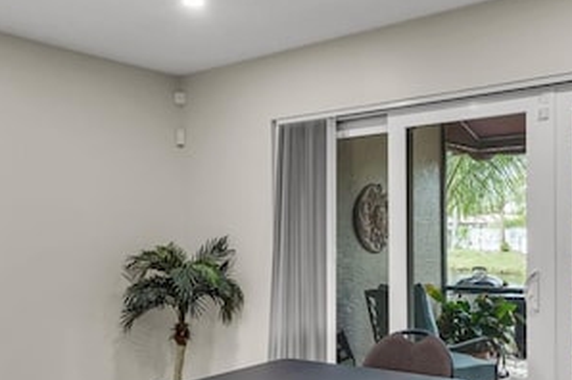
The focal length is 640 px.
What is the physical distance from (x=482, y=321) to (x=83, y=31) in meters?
3.00

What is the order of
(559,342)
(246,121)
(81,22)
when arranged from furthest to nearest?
1. (246,121)
2. (81,22)
3. (559,342)

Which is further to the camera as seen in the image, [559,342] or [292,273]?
[292,273]

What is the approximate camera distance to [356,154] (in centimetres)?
433

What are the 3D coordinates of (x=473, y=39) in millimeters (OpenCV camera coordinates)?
(1045, -830, 3566)

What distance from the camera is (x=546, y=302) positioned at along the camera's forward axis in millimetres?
3269

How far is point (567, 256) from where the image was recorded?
3.22 metres

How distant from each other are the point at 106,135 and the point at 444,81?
96.4 inches

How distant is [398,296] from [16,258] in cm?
244

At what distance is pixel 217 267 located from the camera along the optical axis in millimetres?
4596

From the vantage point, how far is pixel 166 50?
4.58 metres

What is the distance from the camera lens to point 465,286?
3641 millimetres

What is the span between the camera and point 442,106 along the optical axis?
3.78 metres

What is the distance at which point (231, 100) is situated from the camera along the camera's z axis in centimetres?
490

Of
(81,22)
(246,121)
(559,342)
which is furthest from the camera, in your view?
(246,121)

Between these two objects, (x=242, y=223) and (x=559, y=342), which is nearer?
(x=559, y=342)

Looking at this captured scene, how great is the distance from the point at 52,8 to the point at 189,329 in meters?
2.32

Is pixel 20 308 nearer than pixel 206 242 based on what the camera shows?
Yes

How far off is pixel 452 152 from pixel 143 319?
2.63 meters

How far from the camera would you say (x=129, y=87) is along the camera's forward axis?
16.2ft

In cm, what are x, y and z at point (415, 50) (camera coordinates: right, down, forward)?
(77, -81, 381)

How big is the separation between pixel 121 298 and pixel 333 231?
5.40 feet

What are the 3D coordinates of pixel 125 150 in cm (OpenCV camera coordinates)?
(-116, -27, 487)
